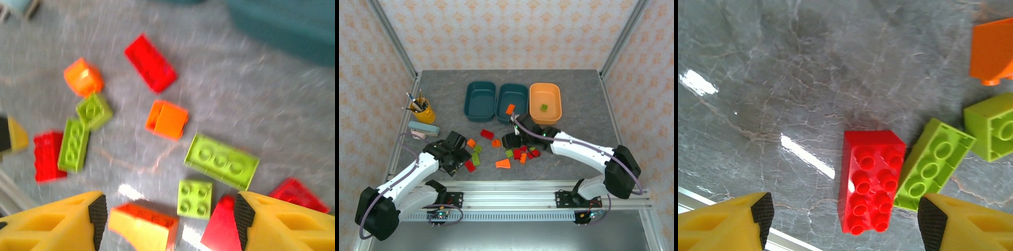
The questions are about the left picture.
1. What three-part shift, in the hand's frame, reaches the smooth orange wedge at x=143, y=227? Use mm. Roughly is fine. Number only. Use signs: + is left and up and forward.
(25, -98, 60)
